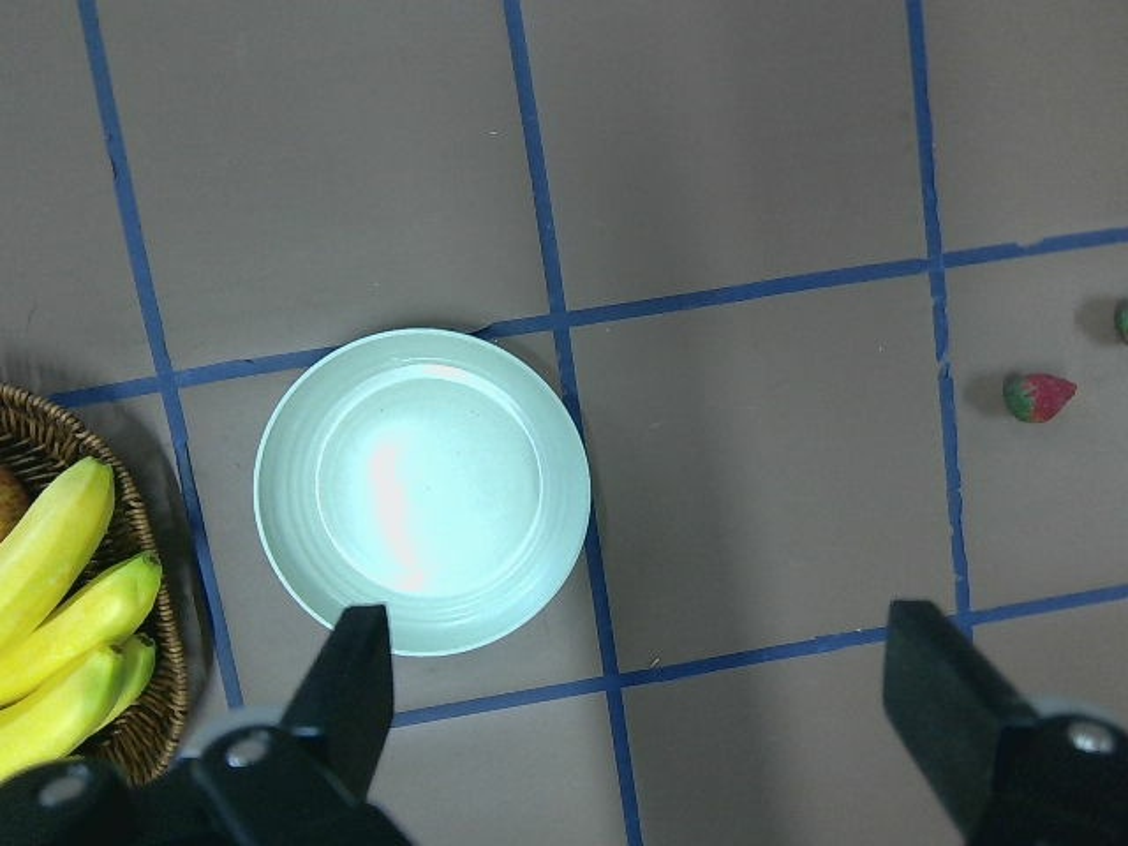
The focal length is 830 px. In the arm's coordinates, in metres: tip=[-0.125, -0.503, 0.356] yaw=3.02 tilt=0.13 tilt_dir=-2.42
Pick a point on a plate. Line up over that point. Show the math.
Plate: at (425, 483)
Where the gripper would land: (562, 425)
Error right in the picture ≈ -0.083 m
Error up in the picture ≈ -0.036 m
Picture right, in the arm's axes = (cos(yaw), sin(yaw)) = (cos(3.02), sin(3.02)) = (-0.993, 0.121)
Picture up, in the arm's axes = (-sin(yaw), cos(yaw)) = (-0.121, -0.993)
Move = error right × picture right + error up × picture up = -0.083 × (-0.993, 0.121) + (-0.036) × (-0.121, -0.993) = (0.087, 0.026) m
New position = tip + move = (-0.125, -0.503) + (0.087, 0.026) = (-0.038, -0.477) m
Length of the move = √(0.087² + 0.026²) = 0.091 m
Already lined up (within 0.02 m)? 0.091 ≥ 0.02, so no
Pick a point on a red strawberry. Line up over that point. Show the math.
Red strawberry: at (1035, 397)
Where the gripper would land: (562, 425)
Error right in the picture ≈ 0.289 m
Error up in the picture ≈ 0.011 m
Picture right, in the arm's axes = (cos(yaw), sin(yaw)) = (cos(3.02), sin(3.02)) = (-0.993, 0.121)
Picture up, in the arm's axes = (-sin(yaw), cos(yaw)) = (-0.121, -0.993)
Move = error right × picture right + error up × picture up = 0.289 × (-0.993, 0.121) + 0.011 × (-0.121, -0.993) = (-0.288, 0.024) m
New position = tip + move = (-0.125, -0.503) + (-0.288, 0.024) = (-0.413, -0.479) m
Length of the move = √((-0.288)² + 0.024²) = 0.289 m
Already lined up (within 0.02 m)? 0.289 ≥ 0.02, so no
